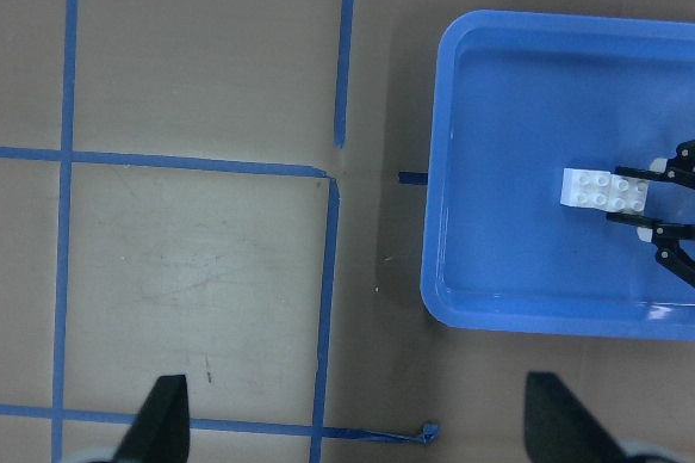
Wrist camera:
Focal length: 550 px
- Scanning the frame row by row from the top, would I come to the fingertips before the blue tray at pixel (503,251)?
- No.
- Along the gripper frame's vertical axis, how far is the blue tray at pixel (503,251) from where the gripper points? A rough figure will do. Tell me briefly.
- Go 43 millimetres down.
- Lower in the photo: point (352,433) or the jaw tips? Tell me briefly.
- Point (352,433) is lower in the photo.
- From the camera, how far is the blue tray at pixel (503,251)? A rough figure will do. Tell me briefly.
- Around 497 millimetres.
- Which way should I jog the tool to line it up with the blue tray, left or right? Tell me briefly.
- Should be right.
